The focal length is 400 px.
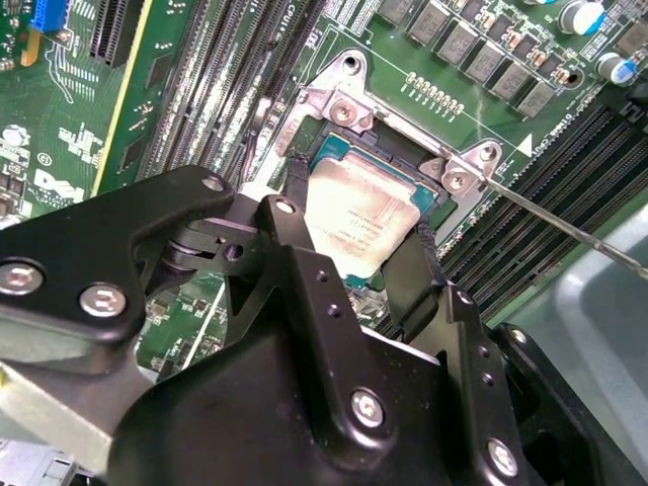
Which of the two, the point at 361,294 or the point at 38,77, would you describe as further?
the point at 361,294

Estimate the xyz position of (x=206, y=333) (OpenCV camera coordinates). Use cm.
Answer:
(-5.8, 4.6, 20.1)

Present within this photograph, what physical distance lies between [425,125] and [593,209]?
72 millimetres

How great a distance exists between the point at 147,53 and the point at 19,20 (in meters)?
0.042

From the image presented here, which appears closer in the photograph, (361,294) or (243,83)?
(243,83)

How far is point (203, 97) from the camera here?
13.2cm

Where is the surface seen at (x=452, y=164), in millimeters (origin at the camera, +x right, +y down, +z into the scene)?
(44, -26, 137)

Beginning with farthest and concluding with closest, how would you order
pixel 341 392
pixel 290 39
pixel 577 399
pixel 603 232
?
1. pixel 603 232
2. pixel 290 39
3. pixel 577 399
4. pixel 341 392

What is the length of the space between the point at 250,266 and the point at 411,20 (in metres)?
0.084

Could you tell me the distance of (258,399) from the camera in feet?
0.204

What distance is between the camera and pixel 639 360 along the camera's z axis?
0.129 m

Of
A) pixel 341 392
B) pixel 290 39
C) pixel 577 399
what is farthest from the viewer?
pixel 290 39

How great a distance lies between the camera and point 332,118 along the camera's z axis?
0.130 m

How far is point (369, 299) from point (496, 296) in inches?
2.17

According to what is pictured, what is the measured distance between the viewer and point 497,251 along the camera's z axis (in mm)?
160

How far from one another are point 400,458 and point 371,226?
0.092 m

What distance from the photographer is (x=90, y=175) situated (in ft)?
0.505

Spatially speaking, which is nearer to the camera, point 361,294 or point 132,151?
point 132,151

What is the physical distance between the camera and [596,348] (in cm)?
14.3

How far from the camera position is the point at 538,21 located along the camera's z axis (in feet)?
0.381

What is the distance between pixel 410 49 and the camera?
0.401ft

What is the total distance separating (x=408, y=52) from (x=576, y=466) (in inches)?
4.52

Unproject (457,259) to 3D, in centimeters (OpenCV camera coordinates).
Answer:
(5.5, 0.8, 16.4)
